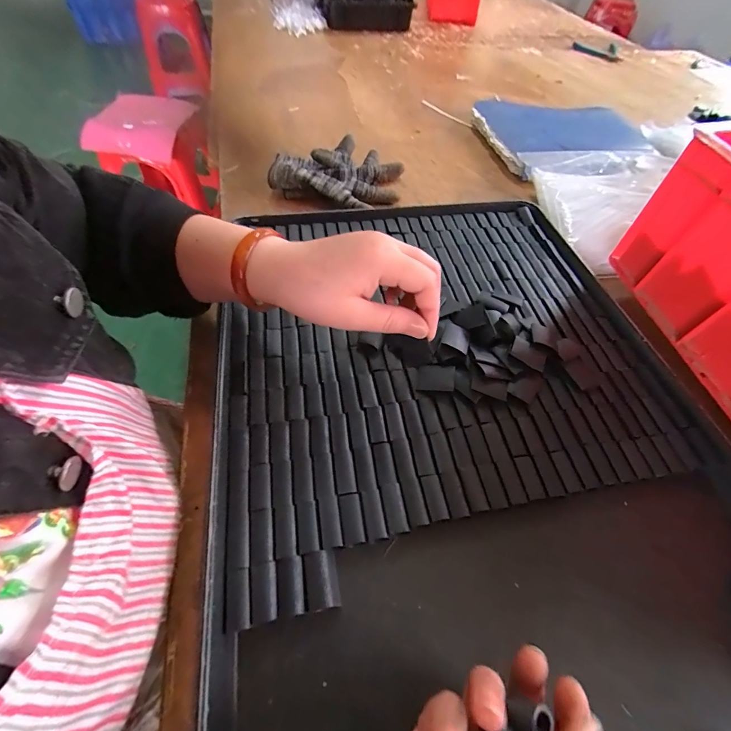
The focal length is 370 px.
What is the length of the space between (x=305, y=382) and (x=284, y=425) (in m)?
0.042

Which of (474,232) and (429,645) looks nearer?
(429,645)

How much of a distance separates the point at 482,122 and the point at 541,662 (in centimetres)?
74.4

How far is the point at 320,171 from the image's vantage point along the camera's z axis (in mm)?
482

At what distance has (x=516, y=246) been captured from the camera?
44.1 centimetres

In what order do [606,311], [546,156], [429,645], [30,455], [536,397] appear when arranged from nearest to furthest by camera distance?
[30,455] → [429,645] → [536,397] → [606,311] → [546,156]

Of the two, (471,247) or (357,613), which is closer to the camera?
(357,613)

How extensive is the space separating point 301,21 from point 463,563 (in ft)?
4.290

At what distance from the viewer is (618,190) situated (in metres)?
0.478

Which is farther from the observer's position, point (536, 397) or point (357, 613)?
point (536, 397)

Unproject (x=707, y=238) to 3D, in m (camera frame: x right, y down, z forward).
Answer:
(0.299, -0.111, 0.314)

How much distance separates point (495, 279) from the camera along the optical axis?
0.404 m

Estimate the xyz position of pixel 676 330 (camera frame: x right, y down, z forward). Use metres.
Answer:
(0.303, -0.034, 0.355)

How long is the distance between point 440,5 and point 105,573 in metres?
1.551

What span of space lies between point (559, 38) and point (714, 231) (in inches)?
49.55

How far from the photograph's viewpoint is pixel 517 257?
428 millimetres

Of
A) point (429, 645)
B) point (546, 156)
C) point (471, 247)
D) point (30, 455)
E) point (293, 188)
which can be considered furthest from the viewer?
point (546, 156)

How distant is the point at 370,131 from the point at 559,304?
18.80 inches

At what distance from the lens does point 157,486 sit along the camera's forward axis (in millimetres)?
250

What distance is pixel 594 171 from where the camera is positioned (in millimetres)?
504

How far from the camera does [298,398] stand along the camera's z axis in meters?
0.312

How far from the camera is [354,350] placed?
0.341 meters

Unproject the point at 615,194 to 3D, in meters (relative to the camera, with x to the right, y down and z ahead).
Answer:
(0.332, -0.227, 0.476)
